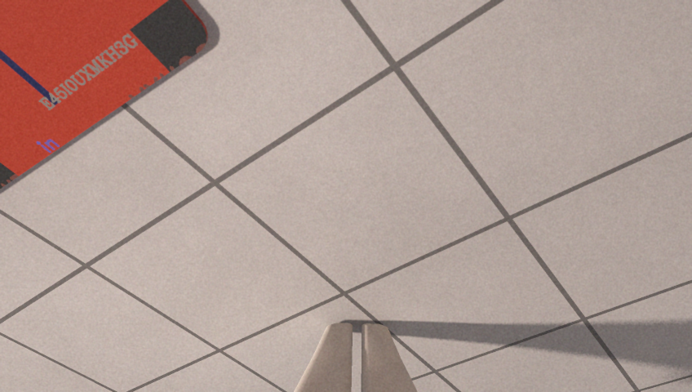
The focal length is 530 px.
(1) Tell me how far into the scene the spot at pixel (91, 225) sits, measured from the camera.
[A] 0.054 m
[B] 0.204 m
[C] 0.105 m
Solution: [C] 0.105 m
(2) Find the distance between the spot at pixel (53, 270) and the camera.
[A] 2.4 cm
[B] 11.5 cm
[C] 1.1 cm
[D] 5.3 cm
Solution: [B] 11.5 cm
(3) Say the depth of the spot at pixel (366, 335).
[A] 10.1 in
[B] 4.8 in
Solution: [B] 4.8 in
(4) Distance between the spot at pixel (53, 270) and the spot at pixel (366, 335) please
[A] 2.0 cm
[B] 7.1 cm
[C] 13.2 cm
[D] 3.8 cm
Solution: [B] 7.1 cm
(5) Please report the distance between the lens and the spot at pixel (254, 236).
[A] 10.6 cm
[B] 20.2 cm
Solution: [A] 10.6 cm
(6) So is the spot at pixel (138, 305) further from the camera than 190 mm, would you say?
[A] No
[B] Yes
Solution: [A] No
